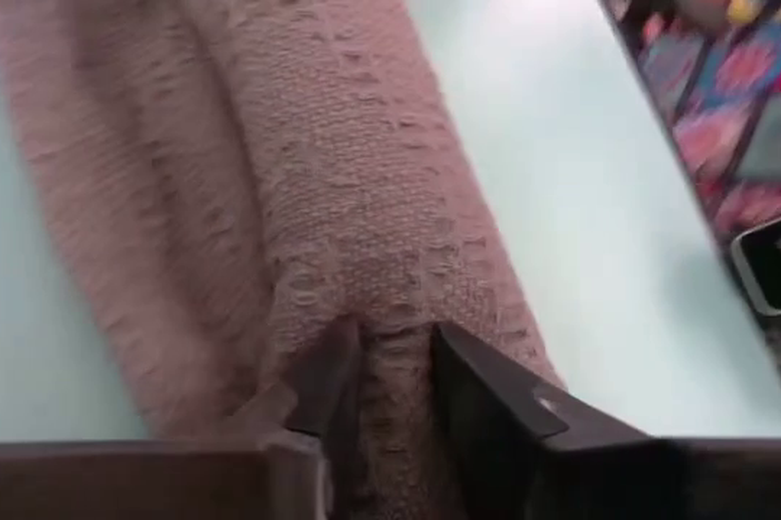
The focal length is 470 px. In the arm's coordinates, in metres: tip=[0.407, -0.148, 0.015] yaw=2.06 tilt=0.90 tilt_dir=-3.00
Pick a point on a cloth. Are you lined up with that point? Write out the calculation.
Cloth: pixel (259, 192)
Going straight down, the gripper lands at: (395, 346)
Gap right in the picture ≈ -0.034 m
Gap up in the picture ≈ 0.038 m
Picture right, in the arm's axes = (cos(yaw), sin(yaw)) = (cos(2.06), sin(2.06)) = (-0.470, 0.883)
Picture up, in the arm's axes = (-sin(yaw), cos(yaw)) = (-0.883, -0.470)
Move = gap right × picture right + gap up × picture up = -0.034 × (-0.470, 0.883) + 0.038 × (-0.883, -0.470) = (-0.018, -0.048) m
Goal = tip + move = (0.407, -0.148) + (-0.018, -0.048) = (0.389, -0.196) m
Length of the move = √((-0.018)² + (-0.048)²) = 0.051 m
Lined up (within 0.02 m)? 0.051 ≥ 0.02, so no
